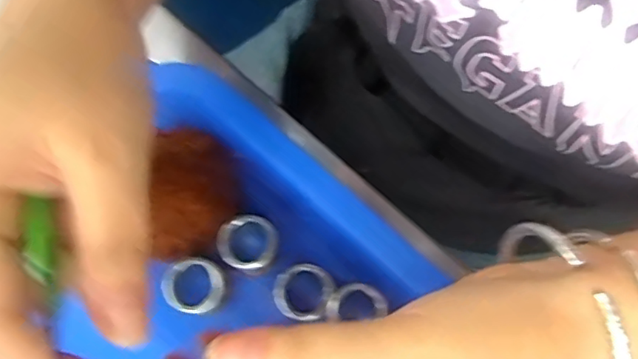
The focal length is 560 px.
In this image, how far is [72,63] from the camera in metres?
0.156

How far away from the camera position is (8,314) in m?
0.146

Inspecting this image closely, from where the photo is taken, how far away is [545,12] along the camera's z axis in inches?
7.65

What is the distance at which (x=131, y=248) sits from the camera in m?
0.156

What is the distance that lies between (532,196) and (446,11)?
156 mm

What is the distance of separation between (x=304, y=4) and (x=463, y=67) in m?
0.302

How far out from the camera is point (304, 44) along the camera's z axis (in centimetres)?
39.4

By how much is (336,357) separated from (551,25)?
133 mm

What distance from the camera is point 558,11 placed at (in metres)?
0.191

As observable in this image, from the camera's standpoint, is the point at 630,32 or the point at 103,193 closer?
the point at 103,193

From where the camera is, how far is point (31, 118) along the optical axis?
147mm

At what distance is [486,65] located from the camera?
0.219 meters

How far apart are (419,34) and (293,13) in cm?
28.7

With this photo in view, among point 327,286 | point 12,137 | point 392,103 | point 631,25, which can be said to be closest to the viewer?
point 12,137

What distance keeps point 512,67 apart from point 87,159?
15.2cm

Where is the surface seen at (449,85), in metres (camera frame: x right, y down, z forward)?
(0.060, -0.043, 0.259)

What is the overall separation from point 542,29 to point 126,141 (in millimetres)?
144

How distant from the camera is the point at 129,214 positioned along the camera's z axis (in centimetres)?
15.7

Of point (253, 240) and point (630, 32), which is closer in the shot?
point (630, 32)

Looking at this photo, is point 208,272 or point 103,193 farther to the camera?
point 208,272

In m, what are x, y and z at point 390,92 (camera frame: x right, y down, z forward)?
(0.044, -0.053, 0.347)

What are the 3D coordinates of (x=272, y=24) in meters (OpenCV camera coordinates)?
(-0.042, -0.139, 0.512)

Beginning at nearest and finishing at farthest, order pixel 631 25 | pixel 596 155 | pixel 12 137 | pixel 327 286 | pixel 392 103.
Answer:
1. pixel 12 137
2. pixel 631 25
3. pixel 596 155
4. pixel 327 286
5. pixel 392 103
